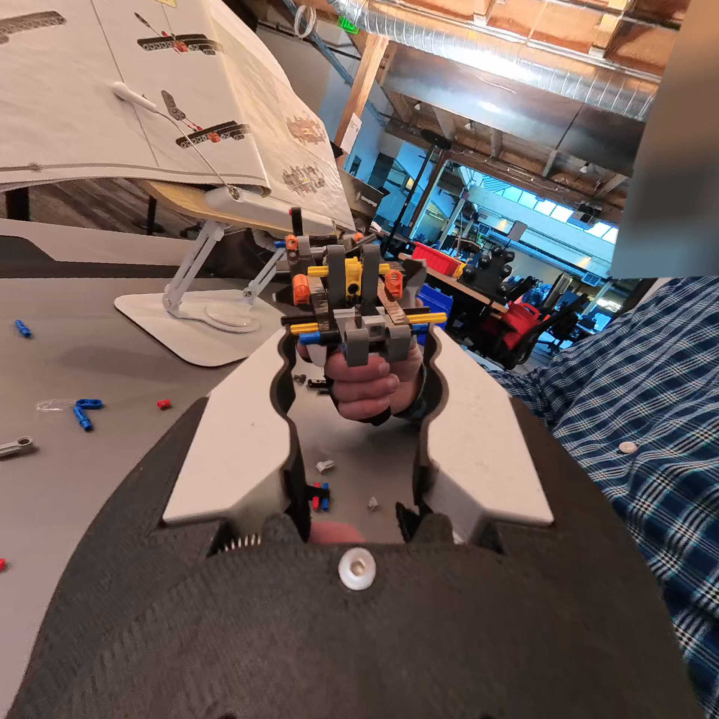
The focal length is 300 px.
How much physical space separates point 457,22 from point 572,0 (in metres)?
1.075

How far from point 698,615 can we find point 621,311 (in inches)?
26.52

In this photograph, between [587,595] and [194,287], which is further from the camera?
[194,287]

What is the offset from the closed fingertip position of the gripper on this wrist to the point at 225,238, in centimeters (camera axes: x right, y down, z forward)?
(-23.6, -19.8, 38.1)

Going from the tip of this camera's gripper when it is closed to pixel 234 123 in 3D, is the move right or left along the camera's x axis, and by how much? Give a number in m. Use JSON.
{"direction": "left", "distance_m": 0.114}

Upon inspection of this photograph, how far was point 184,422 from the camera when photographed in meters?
0.082

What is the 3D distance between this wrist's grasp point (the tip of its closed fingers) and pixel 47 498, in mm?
210

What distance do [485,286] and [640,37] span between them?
3.099 m

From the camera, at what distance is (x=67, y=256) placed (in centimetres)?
41.1

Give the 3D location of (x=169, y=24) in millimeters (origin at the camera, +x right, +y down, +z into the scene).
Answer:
(-153, -271, 244)

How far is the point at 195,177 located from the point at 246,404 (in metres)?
0.250

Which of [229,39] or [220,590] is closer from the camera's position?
[220,590]

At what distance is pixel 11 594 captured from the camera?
0.142 metres

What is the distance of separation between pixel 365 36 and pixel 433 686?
6.006 meters

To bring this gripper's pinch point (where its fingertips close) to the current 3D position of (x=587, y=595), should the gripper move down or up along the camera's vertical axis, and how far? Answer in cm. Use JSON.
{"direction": "down", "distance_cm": 5.4}

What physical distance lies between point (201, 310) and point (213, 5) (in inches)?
13.67

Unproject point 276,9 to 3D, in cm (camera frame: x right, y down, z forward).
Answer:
(-131.4, -555.1, 478.0)

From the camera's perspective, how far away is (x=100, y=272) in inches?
16.24

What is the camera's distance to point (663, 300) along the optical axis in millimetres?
338

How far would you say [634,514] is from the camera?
191 mm

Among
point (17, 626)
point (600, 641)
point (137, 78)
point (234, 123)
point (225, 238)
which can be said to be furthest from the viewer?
point (225, 238)

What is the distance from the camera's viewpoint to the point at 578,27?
9.689 ft

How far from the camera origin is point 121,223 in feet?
8.240

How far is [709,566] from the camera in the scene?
0.519 ft

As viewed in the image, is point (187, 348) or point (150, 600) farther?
point (187, 348)

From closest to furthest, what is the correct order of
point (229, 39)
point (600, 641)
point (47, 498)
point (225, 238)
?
point (600, 641)
point (47, 498)
point (229, 39)
point (225, 238)

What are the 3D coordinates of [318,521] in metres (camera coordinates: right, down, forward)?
(-0.032, 0.126, 0.235)
